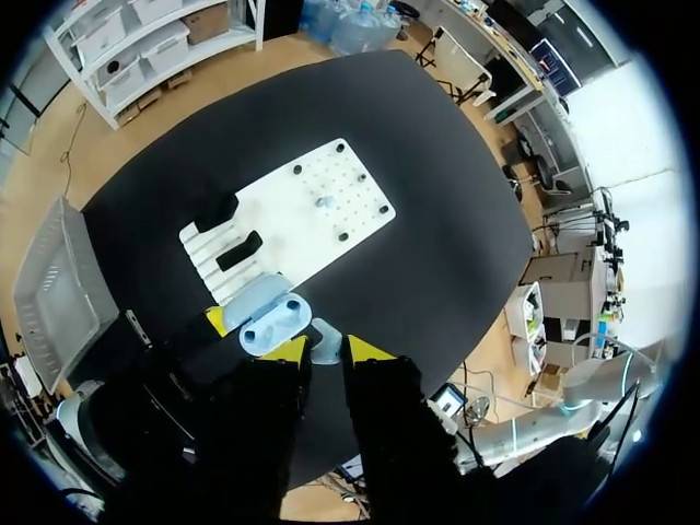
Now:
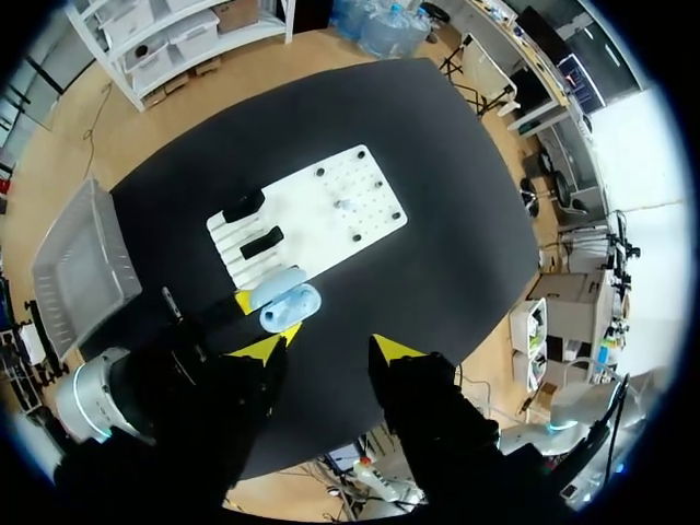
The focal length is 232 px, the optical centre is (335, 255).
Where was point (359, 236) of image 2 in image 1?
[345, 235]
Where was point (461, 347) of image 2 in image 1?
[461, 345]
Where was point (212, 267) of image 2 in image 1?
[189, 282]
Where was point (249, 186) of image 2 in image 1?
[222, 191]
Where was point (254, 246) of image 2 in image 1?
[231, 256]
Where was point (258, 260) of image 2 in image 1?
[238, 271]
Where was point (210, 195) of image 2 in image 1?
[181, 204]
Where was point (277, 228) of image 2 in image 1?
[254, 233]
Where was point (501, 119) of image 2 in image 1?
[477, 109]
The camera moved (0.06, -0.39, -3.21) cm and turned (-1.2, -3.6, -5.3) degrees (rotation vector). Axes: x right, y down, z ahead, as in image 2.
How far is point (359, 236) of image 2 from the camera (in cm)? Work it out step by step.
Match in image 1: (345, 235)
Lens distortion: small
Without the rotation = (345, 235) rotated by (1.2, 3.6, 5.3) degrees = (362, 232)
Shift in y = 232 - 236 = -4 px, too small to triangulate
Depth ≈ 35.1 cm
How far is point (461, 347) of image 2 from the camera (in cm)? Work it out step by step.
Match in image 1: (461, 345)
Lens distortion: too large to triangulate
Depth ≈ 40.7 cm
